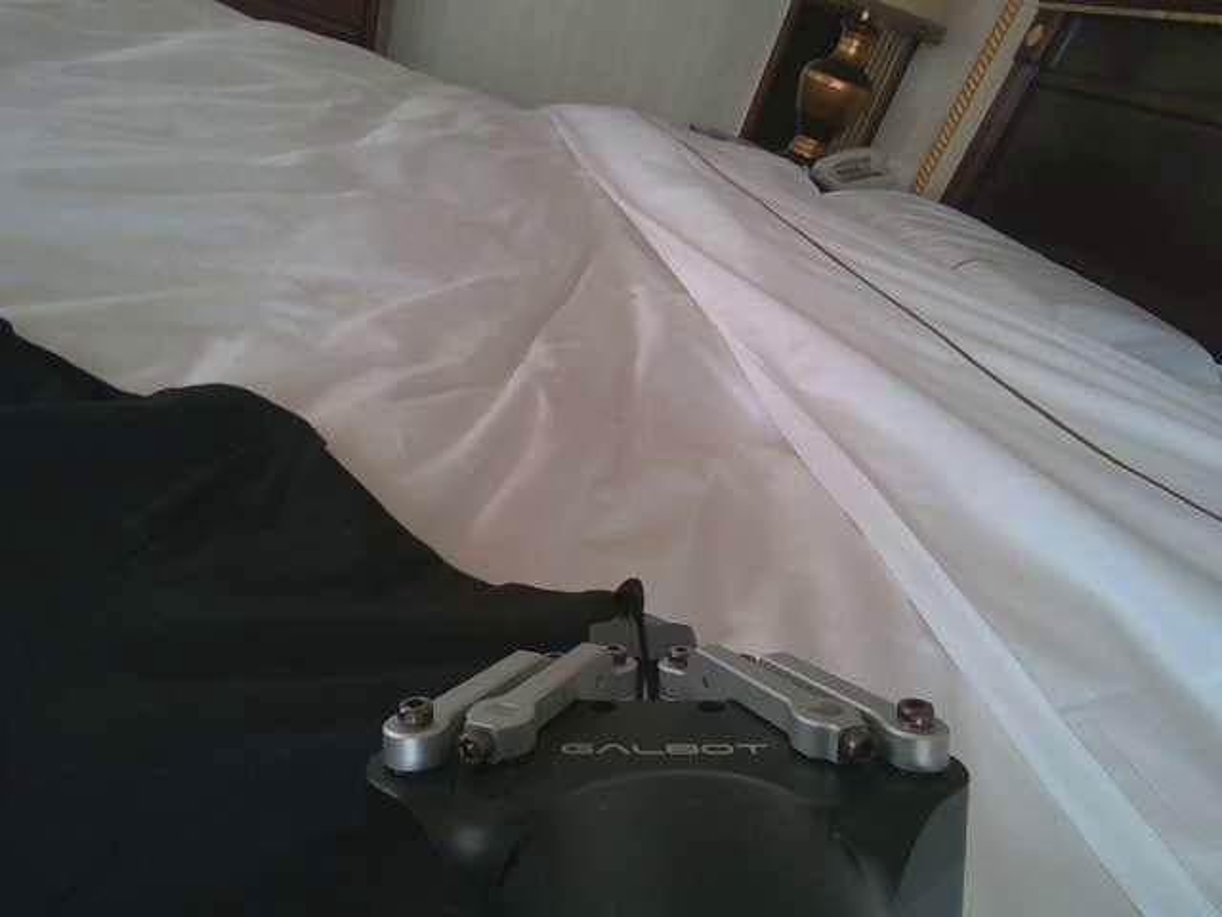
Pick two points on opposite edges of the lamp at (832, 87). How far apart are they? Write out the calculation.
Actual size: about 20.4 cm
Endpoints: (806, 65), (861, 112)
Size in pixels = sqrt((861 - 806)^2 + (112 - 65)^2) = 72 px
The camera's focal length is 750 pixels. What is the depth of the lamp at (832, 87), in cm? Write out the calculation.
Distance = focal length * actual size / size in pixels = 750 * 20.4 / 72 = 212.5 cm
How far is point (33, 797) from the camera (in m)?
0.191
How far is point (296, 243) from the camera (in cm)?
53.5
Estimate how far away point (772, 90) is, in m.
3.162
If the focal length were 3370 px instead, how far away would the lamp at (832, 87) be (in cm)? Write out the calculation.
Distance = focal length * actual size / size in pixels = 3370 * 20.4 / 72 = 954.8 cm
